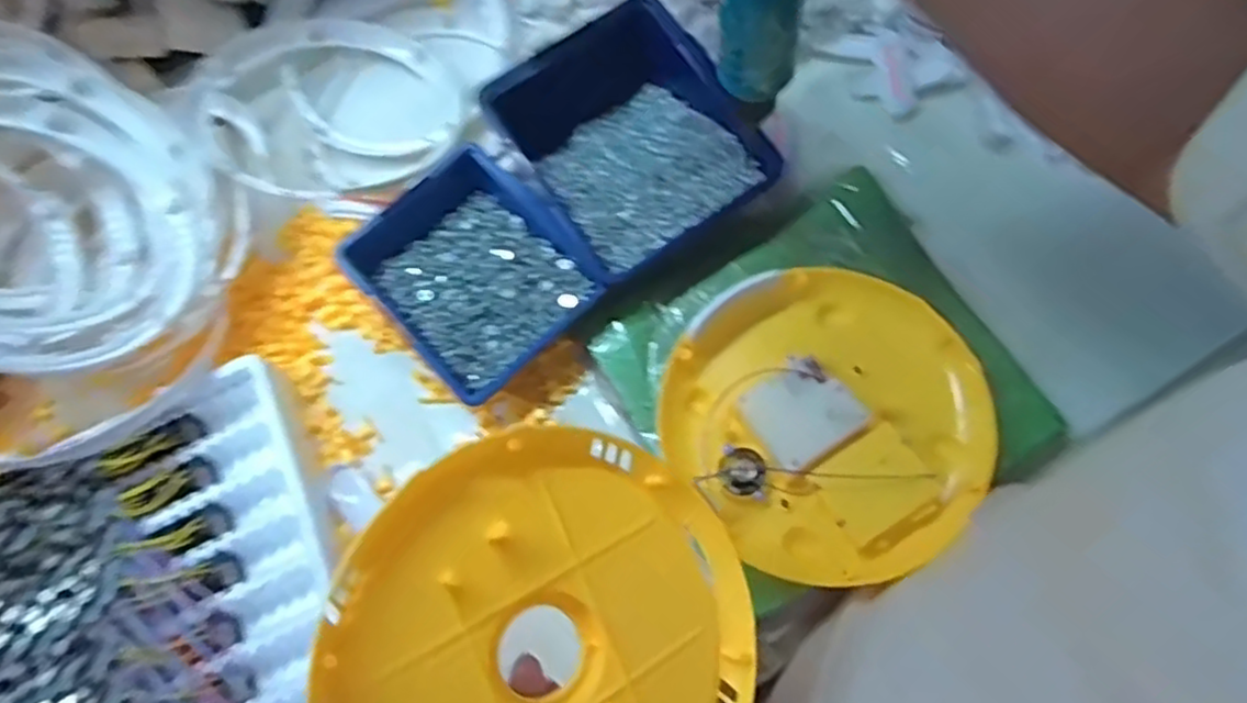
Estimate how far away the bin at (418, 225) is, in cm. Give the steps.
Endpoints: (405, 192), (547, 348)
Real size: about 13.9 cm
Size in the image = sqrt((547 - 405)^2 + (348 - 192)^2) = 211 px
Focal length: about 770 px
Distance = focal length * real size / size in the image = 770 * 13.9 / 211 = 50.7 cm
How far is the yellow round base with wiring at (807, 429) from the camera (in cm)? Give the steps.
Endpoints: (657, 427), (997, 427)
Real size: about 20.1 cm
Size in the image = 997 - 657 = 340 px
Distance = focal length * real size / size in the image = 770 * 20.1 / 340 = 45.5 cm
